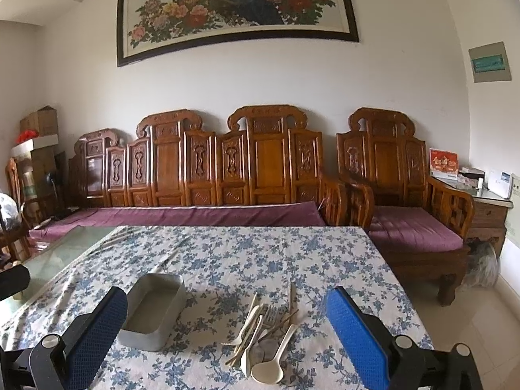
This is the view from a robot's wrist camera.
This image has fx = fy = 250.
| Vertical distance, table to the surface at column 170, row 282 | 31 millimetres |
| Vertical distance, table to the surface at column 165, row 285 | 22 millimetres |
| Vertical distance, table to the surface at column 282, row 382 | 0 millimetres |
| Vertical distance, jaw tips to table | 303 millimetres |
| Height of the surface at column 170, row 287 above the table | 16 millimetres |
